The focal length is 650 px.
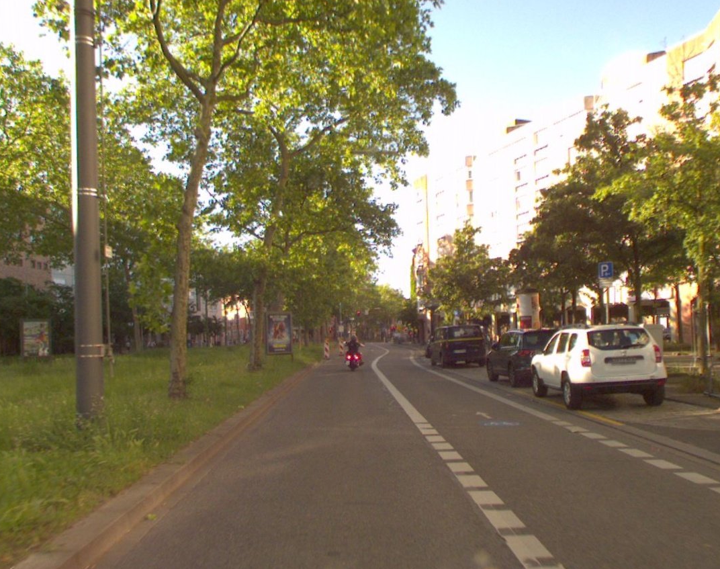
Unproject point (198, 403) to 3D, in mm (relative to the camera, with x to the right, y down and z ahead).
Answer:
(-3057, 2216, 11998)

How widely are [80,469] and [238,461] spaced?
214cm

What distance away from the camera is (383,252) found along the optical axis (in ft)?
116

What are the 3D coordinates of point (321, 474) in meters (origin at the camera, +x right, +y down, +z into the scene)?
(-0.43, 2.04, 6.92)

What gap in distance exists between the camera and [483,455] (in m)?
7.86

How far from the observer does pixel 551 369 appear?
46.6 feet

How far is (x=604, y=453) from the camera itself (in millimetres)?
7977

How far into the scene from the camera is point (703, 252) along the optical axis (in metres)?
14.4

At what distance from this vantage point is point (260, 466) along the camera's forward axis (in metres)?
7.40

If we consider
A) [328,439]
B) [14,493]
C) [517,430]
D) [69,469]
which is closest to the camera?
[14,493]

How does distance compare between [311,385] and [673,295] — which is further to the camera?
[673,295]

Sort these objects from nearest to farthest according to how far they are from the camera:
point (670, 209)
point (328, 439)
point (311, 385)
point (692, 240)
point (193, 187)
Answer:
point (328, 439) < point (193, 187) < point (692, 240) < point (670, 209) < point (311, 385)

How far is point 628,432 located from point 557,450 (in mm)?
2112

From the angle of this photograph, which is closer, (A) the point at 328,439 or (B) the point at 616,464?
(B) the point at 616,464

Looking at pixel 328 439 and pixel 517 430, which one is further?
pixel 517 430

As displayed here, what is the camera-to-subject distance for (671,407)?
40.0 feet

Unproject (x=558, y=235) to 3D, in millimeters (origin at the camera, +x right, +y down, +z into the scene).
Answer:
(7427, -1748, 25064)

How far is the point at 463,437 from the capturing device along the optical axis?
30.6ft

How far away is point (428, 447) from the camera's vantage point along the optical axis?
8597 millimetres

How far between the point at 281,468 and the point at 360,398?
8560mm

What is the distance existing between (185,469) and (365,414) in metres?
5.67

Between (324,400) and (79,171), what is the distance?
8.20 meters

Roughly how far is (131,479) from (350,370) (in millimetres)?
22236
